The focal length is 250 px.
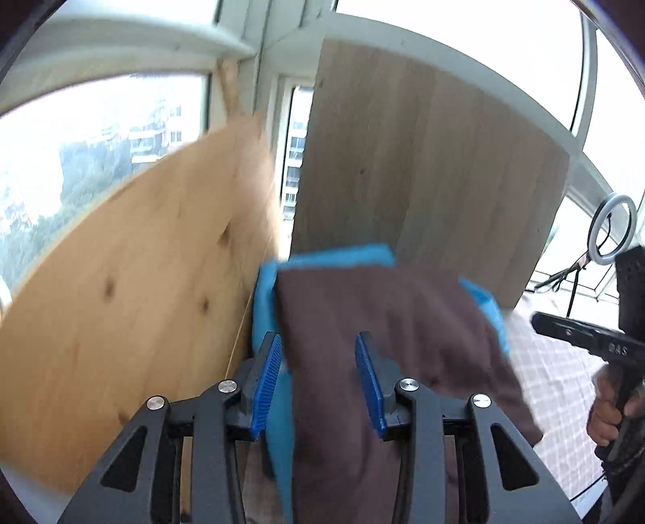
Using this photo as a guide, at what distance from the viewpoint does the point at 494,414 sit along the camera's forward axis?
54 mm

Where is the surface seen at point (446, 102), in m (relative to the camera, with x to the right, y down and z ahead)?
(0.187, -0.249, 0.268)

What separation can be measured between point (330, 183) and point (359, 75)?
0.17 m

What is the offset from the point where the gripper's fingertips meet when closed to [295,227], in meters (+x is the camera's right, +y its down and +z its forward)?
(-0.036, -0.101, 0.246)

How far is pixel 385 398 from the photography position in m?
0.07

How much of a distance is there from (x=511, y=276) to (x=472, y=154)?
0.936 feet

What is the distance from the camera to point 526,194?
1.113ft

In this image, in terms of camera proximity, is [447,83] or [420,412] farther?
[447,83]

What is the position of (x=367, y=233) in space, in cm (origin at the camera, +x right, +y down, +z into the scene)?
(7.4, -6.0, 38.0)

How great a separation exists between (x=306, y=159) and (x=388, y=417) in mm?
330

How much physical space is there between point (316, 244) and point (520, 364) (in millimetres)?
450

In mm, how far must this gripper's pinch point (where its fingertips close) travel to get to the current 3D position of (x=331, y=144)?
279

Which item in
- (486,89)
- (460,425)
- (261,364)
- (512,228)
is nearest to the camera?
(460,425)

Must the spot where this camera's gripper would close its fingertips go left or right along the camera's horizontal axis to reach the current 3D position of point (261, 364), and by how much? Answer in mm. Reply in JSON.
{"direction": "left", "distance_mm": 22}

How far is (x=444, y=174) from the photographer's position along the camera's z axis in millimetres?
326

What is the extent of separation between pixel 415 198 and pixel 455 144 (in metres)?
0.11

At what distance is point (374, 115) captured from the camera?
11.40 inches

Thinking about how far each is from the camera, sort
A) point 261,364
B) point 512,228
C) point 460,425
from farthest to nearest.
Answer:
point 512,228 → point 261,364 → point 460,425

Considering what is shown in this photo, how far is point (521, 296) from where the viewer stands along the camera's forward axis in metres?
0.49

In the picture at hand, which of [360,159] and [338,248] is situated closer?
[360,159]

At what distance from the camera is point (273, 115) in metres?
0.34

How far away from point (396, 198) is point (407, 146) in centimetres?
8.2

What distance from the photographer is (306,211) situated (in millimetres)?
362

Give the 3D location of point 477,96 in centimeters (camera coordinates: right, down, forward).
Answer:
(24.8, -27.3, 25.5)

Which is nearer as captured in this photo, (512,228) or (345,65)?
(345,65)

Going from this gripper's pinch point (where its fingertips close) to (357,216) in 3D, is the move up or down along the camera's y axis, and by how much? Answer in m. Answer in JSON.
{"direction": "up", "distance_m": 0.118}

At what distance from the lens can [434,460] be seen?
43 mm
